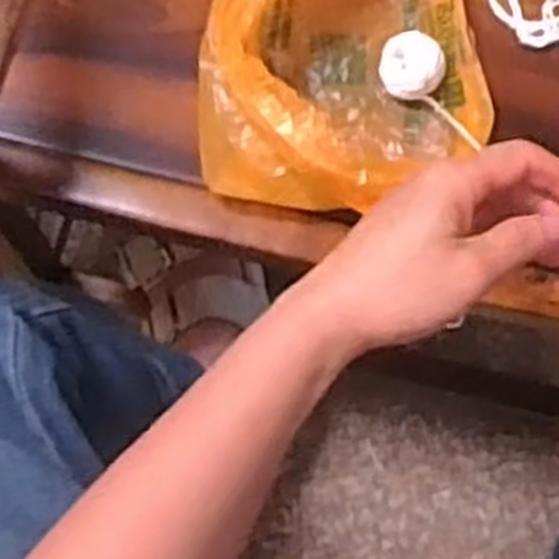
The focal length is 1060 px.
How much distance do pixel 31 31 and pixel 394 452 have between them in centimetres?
57.0

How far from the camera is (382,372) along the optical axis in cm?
107.8

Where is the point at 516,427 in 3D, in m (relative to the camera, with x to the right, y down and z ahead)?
(0.235, 0.145, 1.063)

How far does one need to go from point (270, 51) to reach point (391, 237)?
28.0 centimetres

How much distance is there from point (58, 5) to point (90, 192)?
0.441 feet

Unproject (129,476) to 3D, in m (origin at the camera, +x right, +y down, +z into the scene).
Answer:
(-0.052, 0.069, 0.384)

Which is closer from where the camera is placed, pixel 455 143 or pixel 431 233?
pixel 431 233

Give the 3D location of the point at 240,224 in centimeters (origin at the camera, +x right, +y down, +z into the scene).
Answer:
(-2.4, -3.4, 64.4)

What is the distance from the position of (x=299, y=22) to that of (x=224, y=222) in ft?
0.469

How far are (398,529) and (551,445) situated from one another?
0.562 ft

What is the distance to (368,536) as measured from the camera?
40.97 inches

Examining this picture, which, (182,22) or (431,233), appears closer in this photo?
(431,233)

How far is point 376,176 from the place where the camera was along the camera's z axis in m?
0.585

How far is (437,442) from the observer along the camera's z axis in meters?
1.059

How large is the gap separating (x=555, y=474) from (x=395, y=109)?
524mm

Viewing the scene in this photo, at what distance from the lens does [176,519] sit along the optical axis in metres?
0.376

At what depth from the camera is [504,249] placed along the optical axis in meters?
0.446

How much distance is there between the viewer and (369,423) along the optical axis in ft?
3.504

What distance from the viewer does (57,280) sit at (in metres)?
0.920

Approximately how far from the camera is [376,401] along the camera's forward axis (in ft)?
3.524
